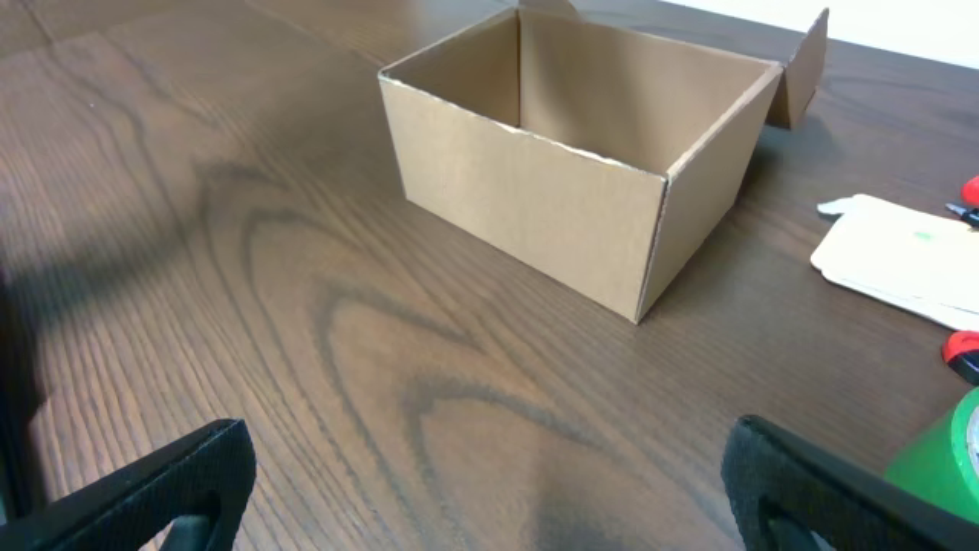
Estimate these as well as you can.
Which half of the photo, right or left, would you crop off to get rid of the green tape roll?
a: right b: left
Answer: a
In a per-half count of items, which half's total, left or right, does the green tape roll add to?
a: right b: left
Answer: a
